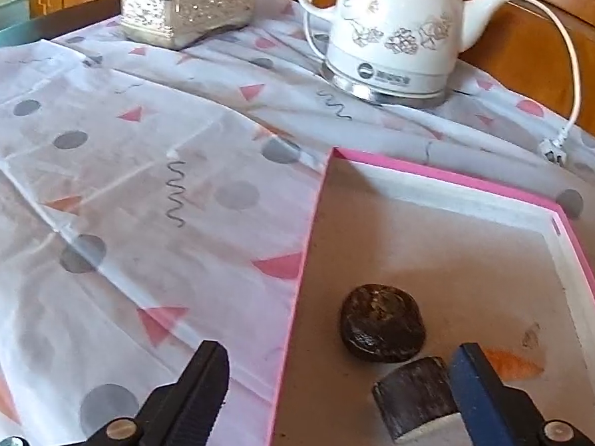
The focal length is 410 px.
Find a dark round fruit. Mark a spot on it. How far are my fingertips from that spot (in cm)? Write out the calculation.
Where the fingertips would meet: at (337, 345), depth ≈ 13.1 cm
Dark round fruit: at (380, 320), depth ≈ 18.5 cm
Forward = object depth - fingertip depth = 18.5 - 13.1 = 5.4 cm
Right of the fingertips ≈ 2.0 cm
Down from the fingertips ≈ 0.3 cm
Distance = sqrt(forward^2 + right^2 + down^2) = sqrt(5.4^2 + 2.0^2 + 0.3^2) = 5.8 cm
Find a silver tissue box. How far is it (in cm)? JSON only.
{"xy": [173, 4], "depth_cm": 40.2}
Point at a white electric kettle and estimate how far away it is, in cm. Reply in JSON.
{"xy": [402, 22], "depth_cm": 36.0}
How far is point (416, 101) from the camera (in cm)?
42.4
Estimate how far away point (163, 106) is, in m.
0.333
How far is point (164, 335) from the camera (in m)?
0.181
